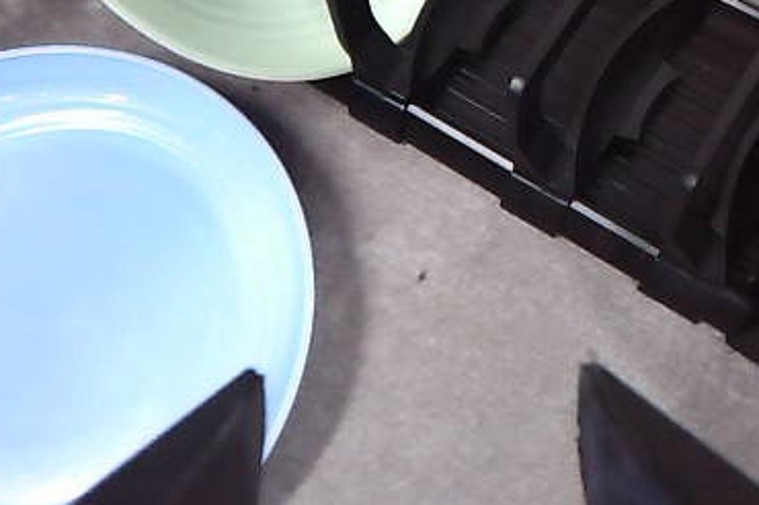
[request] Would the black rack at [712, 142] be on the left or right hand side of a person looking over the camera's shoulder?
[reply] right
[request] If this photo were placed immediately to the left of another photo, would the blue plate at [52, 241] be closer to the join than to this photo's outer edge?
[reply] no
